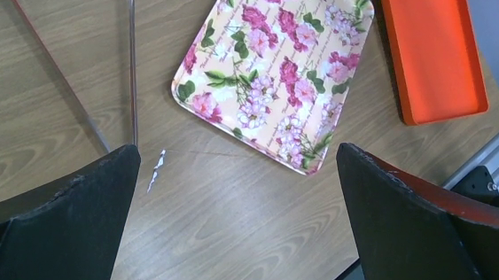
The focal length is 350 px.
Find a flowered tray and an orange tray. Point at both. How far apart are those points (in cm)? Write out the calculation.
Flowered tray: pixel (266, 72), depth ≈ 45.1 cm
Orange tray: pixel (439, 76), depth ≈ 57.3 cm
Offset across the image ≈ 29.8 cm
Depth offset = 57.3 − 45.1 = 12.2 cm
Straight-line distance = √(offset across the image² + depth offset²) = √(29.8² + 12.2²) = 32.2 cm
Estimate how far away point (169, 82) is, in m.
0.404
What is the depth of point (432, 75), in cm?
56.8
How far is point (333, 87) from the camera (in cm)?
49.2
